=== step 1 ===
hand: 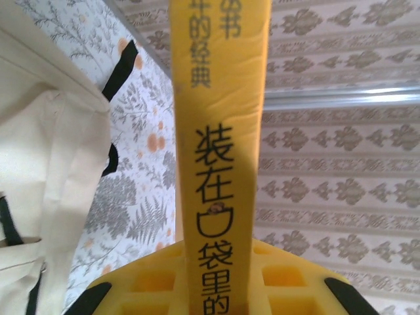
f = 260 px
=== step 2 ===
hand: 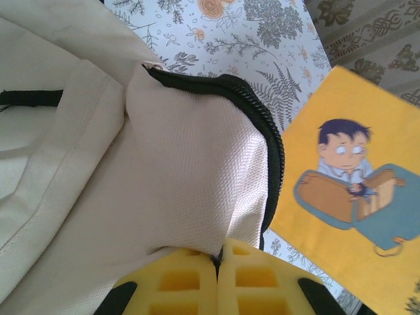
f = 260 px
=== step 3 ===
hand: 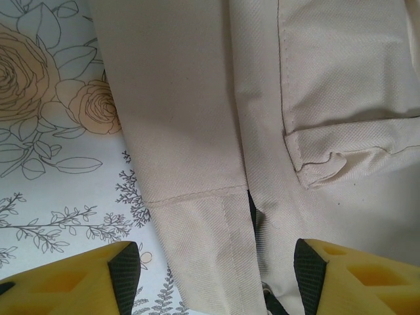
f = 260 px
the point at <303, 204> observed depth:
5.6 in
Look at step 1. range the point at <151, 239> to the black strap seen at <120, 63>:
13.5 in
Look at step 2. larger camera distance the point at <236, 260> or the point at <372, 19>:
the point at <372, 19>
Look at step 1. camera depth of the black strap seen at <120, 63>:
16.6 in
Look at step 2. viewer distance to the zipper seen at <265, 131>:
3.4 in
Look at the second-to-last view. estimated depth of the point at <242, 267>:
2.8 in
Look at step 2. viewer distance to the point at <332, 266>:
7.7 in
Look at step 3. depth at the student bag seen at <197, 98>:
4.6 in
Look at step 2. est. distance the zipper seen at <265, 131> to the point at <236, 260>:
1.6 in
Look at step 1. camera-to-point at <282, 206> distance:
27.0 in
